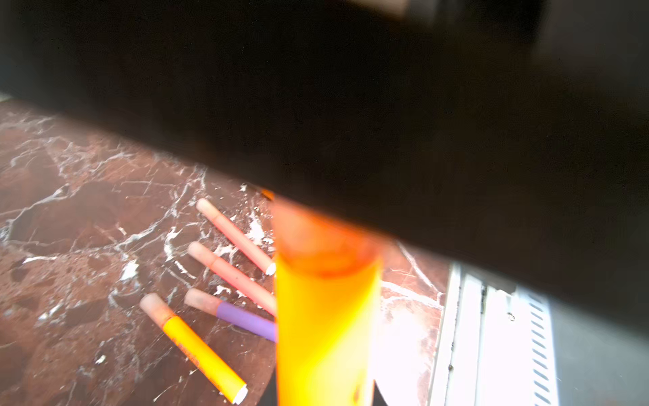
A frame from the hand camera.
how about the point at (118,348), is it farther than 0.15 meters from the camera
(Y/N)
Y

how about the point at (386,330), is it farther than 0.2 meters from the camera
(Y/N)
Y

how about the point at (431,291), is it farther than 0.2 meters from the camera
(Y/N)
Y

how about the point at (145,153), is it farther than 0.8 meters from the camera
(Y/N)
N

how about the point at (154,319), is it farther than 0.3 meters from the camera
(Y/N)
N

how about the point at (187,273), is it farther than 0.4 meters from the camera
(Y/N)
N

